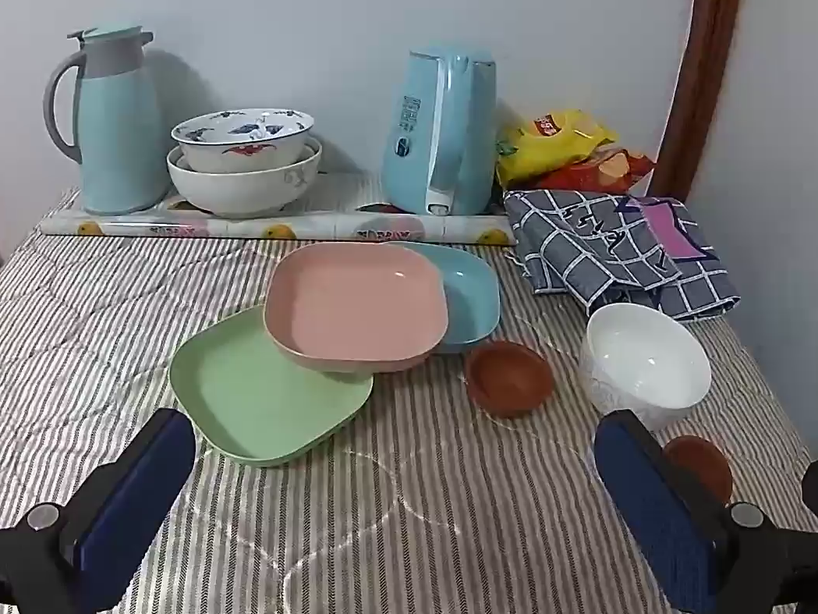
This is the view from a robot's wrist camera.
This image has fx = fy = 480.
Would the part of the green plate @ (268, 398) survive a crop that discards the right half of the image?
Yes

To widen the gap between the blue electric kettle and the pale blue thermos jug by nudging only the pale blue thermos jug, which side of the pale blue thermos jug do you touch, right or left, in the camera's view?
Right

Because of the pale blue thermos jug, which side of the frame is the safe lane, left or right?
Right

